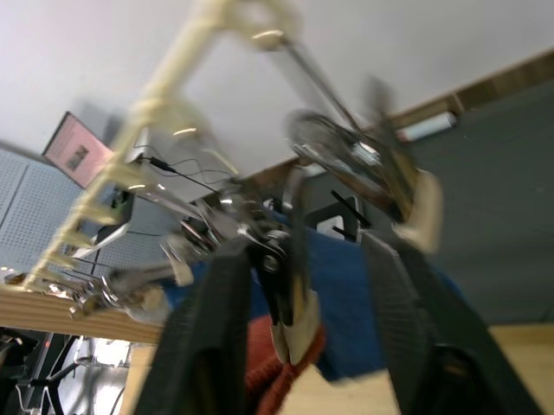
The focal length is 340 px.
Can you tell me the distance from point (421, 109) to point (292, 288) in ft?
3.512

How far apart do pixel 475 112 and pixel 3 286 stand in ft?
3.772

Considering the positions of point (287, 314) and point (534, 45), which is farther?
point (534, 45)

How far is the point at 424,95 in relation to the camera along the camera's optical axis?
1004 mm

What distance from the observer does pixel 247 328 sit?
79 millimetres

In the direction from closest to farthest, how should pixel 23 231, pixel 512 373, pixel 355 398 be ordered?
pixel 512 373, pixel 355 398, pixel 23 231

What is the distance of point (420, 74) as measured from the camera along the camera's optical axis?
0.943 m

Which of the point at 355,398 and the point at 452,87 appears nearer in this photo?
the point at 355,398

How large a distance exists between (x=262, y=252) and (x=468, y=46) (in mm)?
1002

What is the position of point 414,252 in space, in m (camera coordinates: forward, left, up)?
(0.080, -0.033, -0.011)

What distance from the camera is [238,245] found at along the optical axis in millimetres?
93

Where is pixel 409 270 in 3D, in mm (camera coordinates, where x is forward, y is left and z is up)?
(75, -30, -15)

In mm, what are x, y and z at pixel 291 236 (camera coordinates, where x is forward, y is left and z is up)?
(100, -4, -9)

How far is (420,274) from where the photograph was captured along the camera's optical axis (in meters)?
0.074

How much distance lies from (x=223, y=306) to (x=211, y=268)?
1.4 cm

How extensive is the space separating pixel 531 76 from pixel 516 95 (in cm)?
5.5

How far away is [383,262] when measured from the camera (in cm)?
8.6

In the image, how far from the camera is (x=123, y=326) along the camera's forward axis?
0.517 meters

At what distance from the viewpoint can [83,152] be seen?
1.210 meters

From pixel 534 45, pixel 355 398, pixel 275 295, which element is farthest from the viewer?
pixel 534 45

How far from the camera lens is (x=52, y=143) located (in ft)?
4.092

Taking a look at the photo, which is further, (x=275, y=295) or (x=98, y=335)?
(x=98, y=335)
